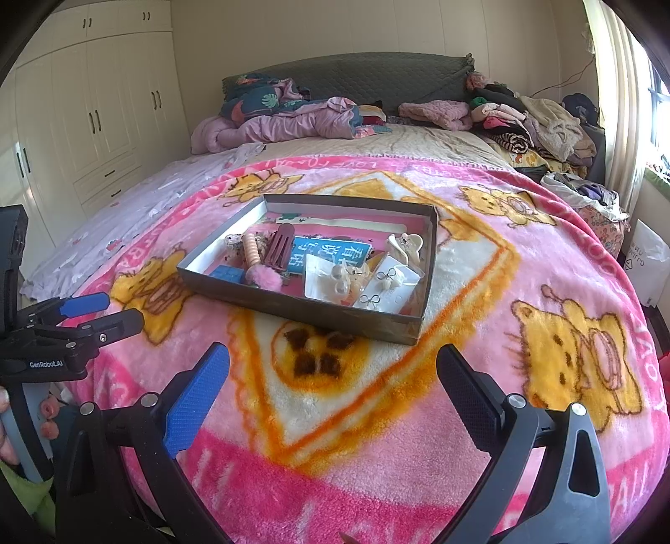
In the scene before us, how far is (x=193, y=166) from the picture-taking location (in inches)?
41.95

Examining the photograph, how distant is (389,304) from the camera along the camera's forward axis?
0.769ft

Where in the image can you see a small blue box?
(226, 274)

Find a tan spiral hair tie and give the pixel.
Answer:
(252,251)

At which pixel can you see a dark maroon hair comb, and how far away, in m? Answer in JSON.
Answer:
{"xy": [279, 249], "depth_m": 0.333}

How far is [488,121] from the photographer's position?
1148 mm

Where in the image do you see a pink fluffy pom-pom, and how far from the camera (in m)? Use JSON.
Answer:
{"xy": [265, 278], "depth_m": 0.269}

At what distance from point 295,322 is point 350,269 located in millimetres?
79

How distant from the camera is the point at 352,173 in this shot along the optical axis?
615mm

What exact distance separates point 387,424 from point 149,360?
0.261 metres

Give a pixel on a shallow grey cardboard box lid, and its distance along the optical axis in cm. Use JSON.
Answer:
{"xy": [302, 310], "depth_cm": 24.1}

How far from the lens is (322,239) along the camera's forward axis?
372 millimetres

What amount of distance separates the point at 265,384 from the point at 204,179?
0.824 meters

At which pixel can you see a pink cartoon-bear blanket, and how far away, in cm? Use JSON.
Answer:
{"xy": [482, 301], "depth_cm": 24.5}

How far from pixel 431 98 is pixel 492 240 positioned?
5.848 feet

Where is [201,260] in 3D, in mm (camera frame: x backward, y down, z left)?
(-336, -21, 188)

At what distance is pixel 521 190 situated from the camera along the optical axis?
479mm

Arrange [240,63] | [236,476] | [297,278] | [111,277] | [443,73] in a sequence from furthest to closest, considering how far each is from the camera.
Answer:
[240,63] > [443,73] > [111,277] > [297,278] > [236,476]

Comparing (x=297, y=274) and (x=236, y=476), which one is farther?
(x=297, y=274)

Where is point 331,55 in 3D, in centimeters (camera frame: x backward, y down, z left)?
(-158.0, -186.4, 0.8)

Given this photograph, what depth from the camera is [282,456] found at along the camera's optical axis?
6.29 inches

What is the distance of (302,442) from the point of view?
169mm

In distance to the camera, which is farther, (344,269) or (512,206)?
(512,206)
